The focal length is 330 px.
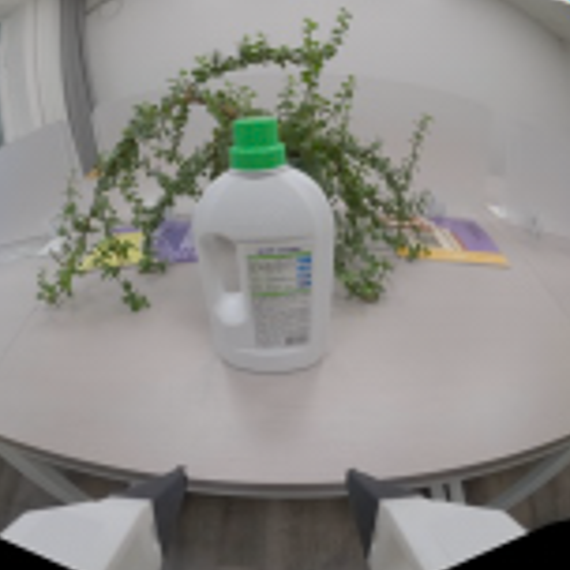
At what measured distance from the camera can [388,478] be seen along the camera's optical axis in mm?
248

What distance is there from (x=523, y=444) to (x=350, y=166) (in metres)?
0.459

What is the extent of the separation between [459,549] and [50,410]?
1.357 feet

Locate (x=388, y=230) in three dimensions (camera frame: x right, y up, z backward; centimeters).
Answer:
(18.8, 10.2, -57.4)

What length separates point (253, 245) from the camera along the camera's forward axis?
26.5 centimetres

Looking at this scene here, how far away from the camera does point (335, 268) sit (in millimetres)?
455

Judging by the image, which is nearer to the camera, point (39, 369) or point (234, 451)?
point (234, 451)

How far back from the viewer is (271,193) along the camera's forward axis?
245mm

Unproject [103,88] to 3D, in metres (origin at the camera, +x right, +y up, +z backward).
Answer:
(-1.240, 1.478, -1.750)

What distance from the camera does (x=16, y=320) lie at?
0.435 meters

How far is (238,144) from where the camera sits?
0.233 meters

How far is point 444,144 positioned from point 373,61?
5.008 ft

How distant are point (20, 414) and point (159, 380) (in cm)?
20.1

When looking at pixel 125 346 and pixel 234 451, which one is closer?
pixel 234 451

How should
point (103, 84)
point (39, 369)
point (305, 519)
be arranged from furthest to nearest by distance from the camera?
point (103, 84) > point (305, 519) > point (39, 369)

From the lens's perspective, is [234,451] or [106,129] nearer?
[234,451]

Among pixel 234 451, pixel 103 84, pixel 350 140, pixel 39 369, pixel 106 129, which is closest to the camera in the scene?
pixel 234 451

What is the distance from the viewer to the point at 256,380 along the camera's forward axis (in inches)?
13.56

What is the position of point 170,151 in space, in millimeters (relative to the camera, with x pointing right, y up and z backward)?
(-213, 264, -570)

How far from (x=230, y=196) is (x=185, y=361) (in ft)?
0.695

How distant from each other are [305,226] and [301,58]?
416mm

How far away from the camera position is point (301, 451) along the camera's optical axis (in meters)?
0.274

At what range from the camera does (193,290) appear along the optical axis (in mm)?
482
